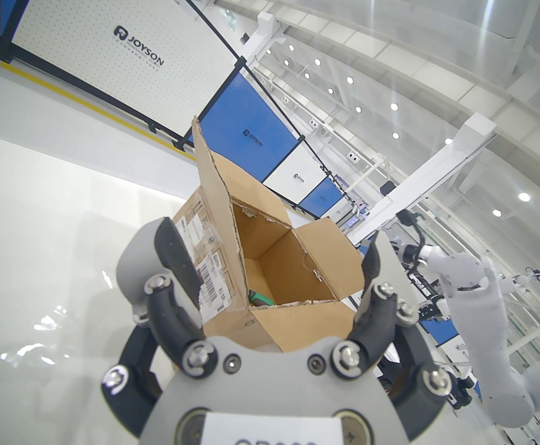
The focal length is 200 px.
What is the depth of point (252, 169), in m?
3.11
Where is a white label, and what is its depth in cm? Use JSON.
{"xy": [214, 297], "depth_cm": 25.5}
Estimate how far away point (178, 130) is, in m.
2.19
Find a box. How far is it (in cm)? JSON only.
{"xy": [314, 261], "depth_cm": 51.1}
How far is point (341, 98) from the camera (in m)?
7.09
